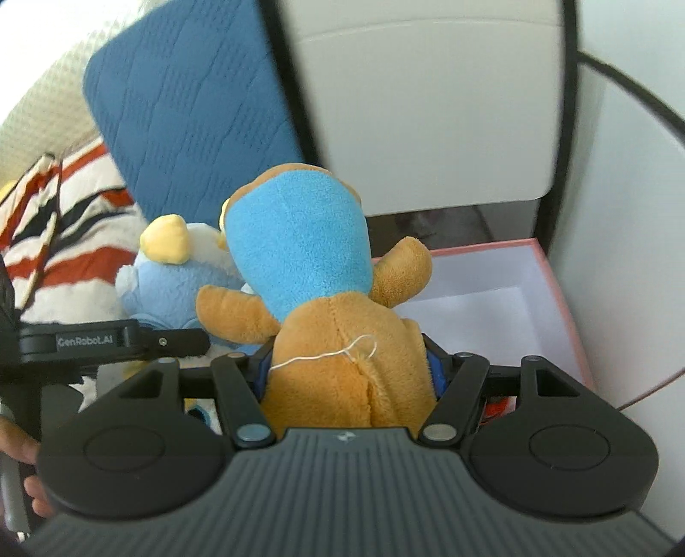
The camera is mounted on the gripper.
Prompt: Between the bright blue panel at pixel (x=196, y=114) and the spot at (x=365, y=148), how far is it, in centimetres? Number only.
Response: 21.5

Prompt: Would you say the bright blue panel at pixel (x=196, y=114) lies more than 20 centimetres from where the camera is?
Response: Yes

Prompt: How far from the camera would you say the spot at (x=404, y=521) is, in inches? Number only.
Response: 1.5

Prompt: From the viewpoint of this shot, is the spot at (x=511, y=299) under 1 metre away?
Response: Yes

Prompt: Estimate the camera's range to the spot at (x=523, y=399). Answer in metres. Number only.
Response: 0.067

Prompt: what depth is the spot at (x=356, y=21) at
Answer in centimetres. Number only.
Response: 21.9

